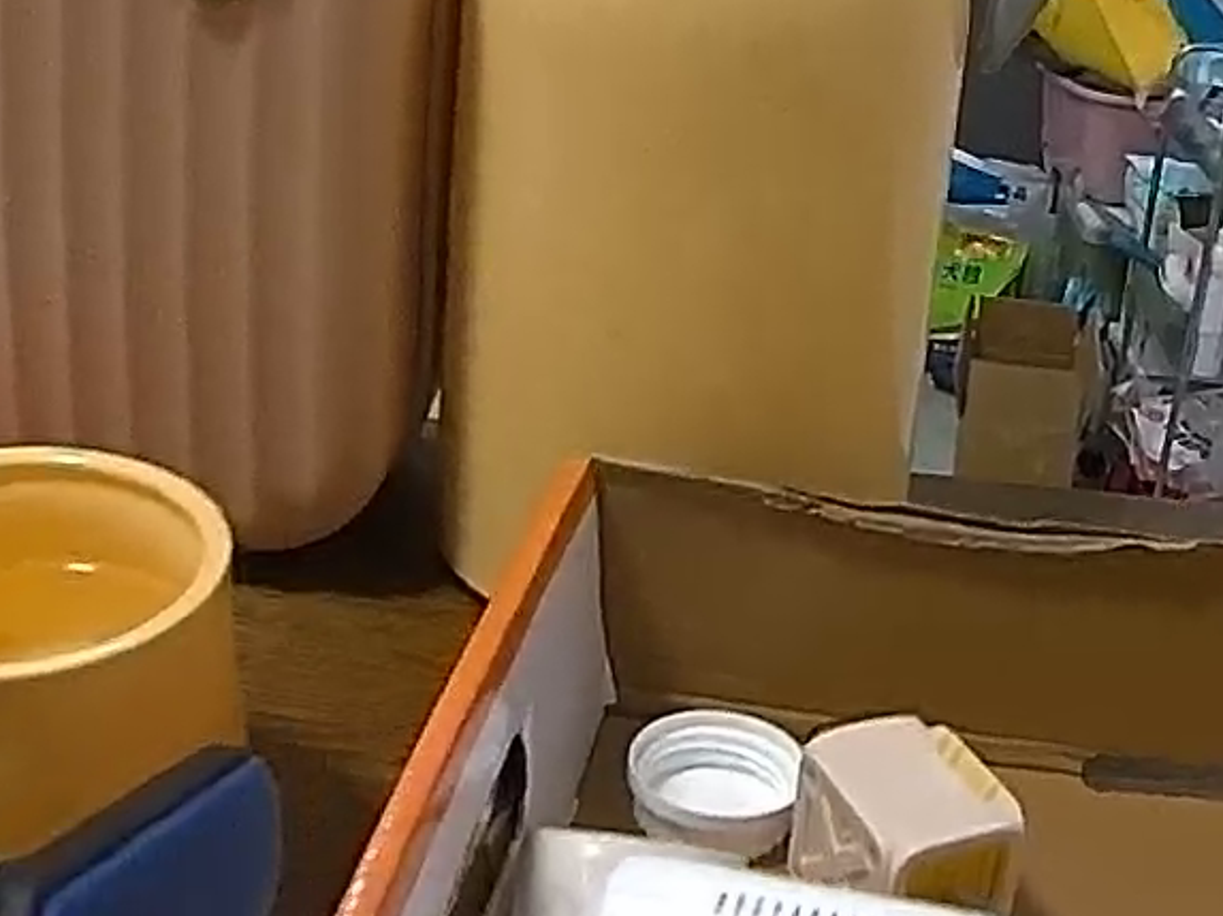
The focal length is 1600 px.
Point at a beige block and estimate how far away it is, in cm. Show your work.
Location: (918, 812)
Opposite edges: (802, 786), (1024, 831)
Size in the image = √((1024 - 802)² + (831 - 786)²) = 227 px
Actual size ≈ 4.6 cm
Depth = focal length × actual size / size in the image = 1600 × 4.6 / 227 = 32.4 cm
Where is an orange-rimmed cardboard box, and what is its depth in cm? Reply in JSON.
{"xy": [451, 714], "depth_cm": 26.1}
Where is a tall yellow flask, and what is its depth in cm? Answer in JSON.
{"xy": [709, 54], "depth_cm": 38.0}
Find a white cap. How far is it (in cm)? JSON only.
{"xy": [709, 778], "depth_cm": 35.2}
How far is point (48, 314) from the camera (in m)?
0.394
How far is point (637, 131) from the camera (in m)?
0.386
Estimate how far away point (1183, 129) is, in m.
2.125
